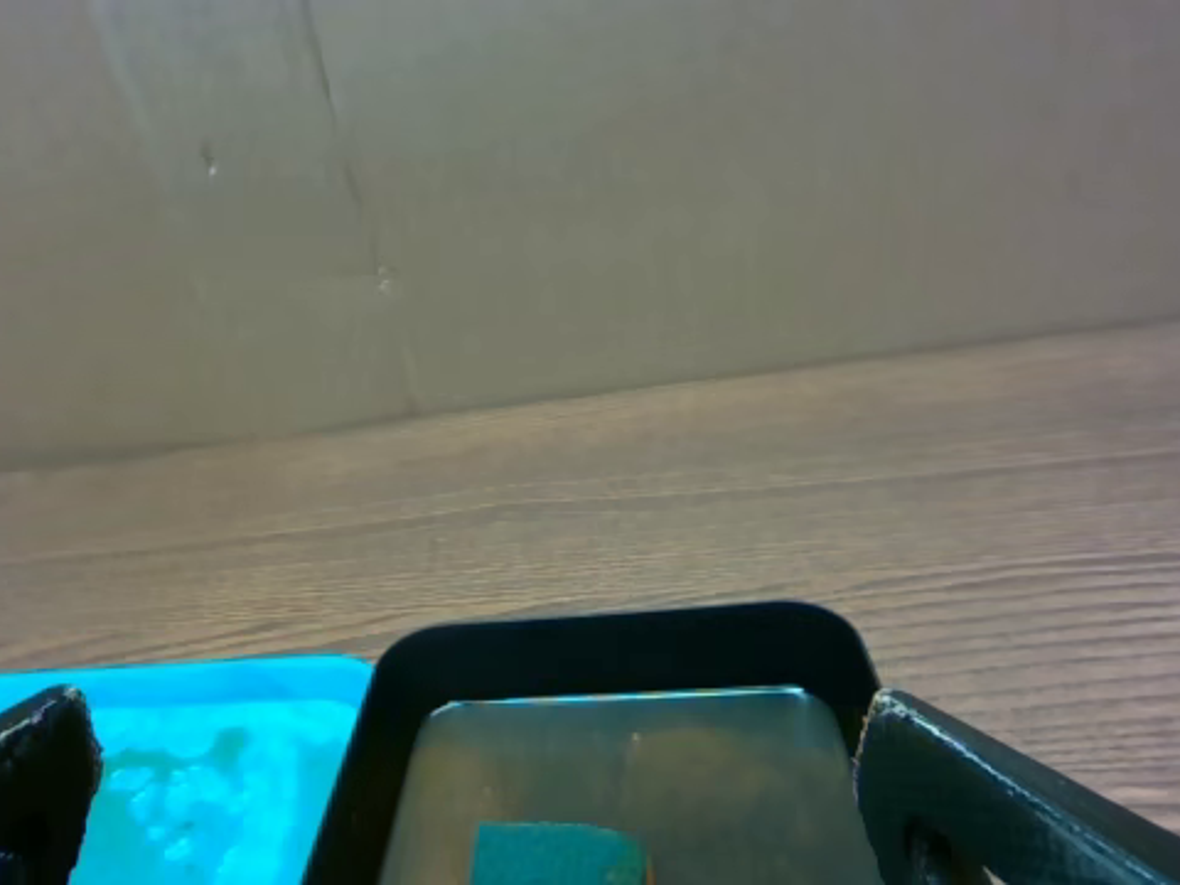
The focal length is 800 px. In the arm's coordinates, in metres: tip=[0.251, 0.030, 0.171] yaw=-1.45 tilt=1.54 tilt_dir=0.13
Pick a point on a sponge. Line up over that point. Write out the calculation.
Sponge: pixel (574, 849)
Going straight down, the gripper lands: below the picture
Gap right in the picture ≈ 0.000 m
Gap up in the picture ≈ 0.095 m
Picture right, in the arm's axes = (cos(yaw), sin(yaw)) = (cos(-1.45), sin(-1.45)) = (0.121, -0.993)
Picture up, in the arm's axes = (-sin(yaw), cos(yaw)) = (0.993, 0.121)
Move = gap right × picture right + gap up × picture up = 0.000 × (0.121, -0.993) + 0.095 × (0.993, 0.121) = (0.094, 0.011) m
Target = tip + move = (0.251, 0.030) + (0.094, 0.011) = (0.345, 0.041) m
Length of the move = √(0.094² + 0.011²) = 0.095 m
Lined up already (within 0.02 m)? 0.095 ≥ 0.02, so no
